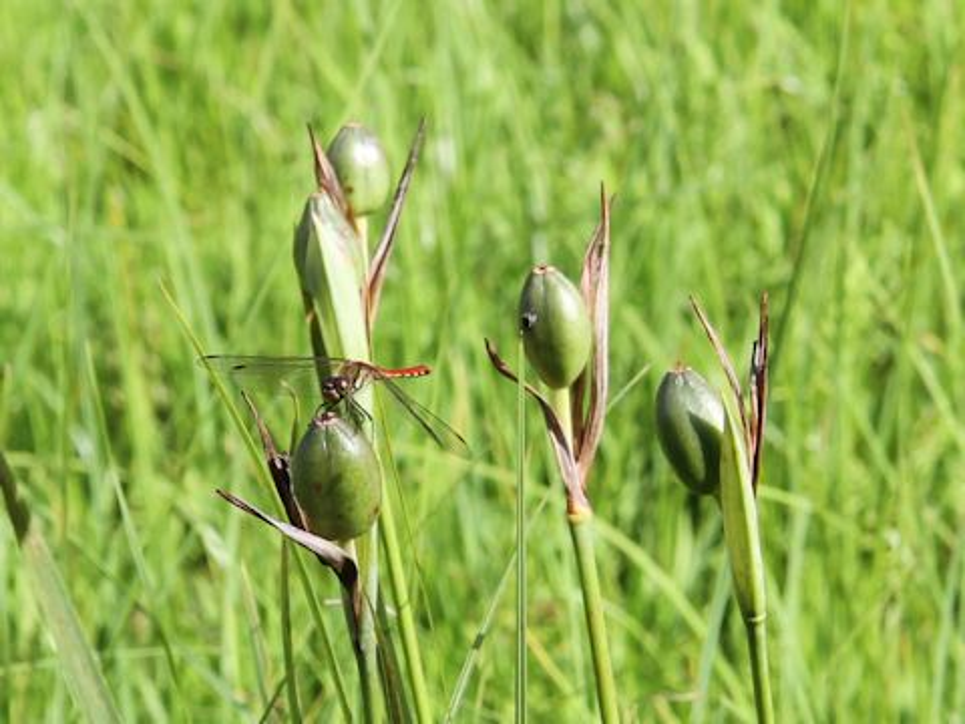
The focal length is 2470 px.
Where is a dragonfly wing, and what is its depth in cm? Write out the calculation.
Location: (272, 373)
Edge pixels: (200, 360), (328, 373)
Size in pixels = sqrt((328 - 200)^2 + (373 - 360)^2) = 129 px
True size: about 3.0 cm
Depth = focal length * true size / size in pixels = 2470 * 3.0 / 129 = 57.4 cm
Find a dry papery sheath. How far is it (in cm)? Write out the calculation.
Location: (588, 379)
Edge pixels: (571, 511), (604, 190)
Size in pixels = sqrt((604 - 571)^2 + (511 - 190)^2) = 323 px
True size: about 6.2 cm
Depth = focal length * true size / size in pixels = 2470 * 6.2 / 323 = 47.4 cm
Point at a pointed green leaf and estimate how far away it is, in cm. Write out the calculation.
Location: (740, 515)
Edge pixels: (726, 395), (750, 620)
Size in pixels = sqrt((750 - 726)^2 + (620 - 395)^2) = 226 px
True size: about 4.2 cm
Depth = focal length * true size / size in pixels = 2470 * 4.2 / 226 = 45.9 cm
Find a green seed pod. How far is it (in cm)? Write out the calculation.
Location: (336, 479)
Edge pixels: (324, 415), (346, 539)
Size in pixels = sqrt((346 - 324)^2 + (539 - 415)^2) = 126 px
True size: about 2.3 cm
Depth = focal length * true size / size in pixels = 2470 * 2.3 / 126 = 45.1 cm
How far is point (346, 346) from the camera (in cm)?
49.2
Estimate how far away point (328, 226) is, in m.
0.490
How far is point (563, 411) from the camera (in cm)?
46.5
